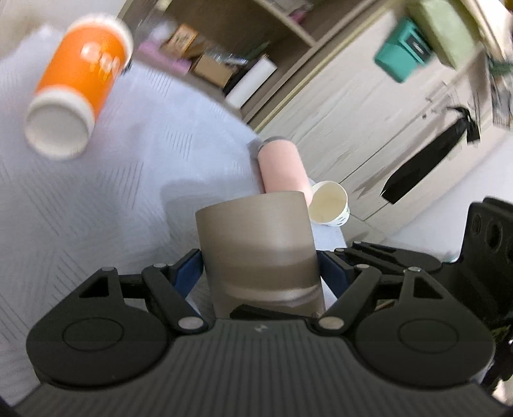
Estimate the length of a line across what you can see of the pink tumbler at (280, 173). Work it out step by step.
Real span ~ 6.0 cm
Endpoints: (262, 178), (304, 168)
Span in the image = sqrt((304 - 262)**2 + (178 - 168)**2) = 43 px
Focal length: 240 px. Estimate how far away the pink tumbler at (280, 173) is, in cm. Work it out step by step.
Depth = focal length * real span / span in the image = 240 * 6.0 / 43 = 33.5 cm
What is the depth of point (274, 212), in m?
0.13
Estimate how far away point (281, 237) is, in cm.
12.6
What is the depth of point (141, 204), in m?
0.18
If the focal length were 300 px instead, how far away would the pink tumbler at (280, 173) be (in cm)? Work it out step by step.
Depth = focal length * real span / span in the image = 300 * 6.0 / 43 = 41.9 cm
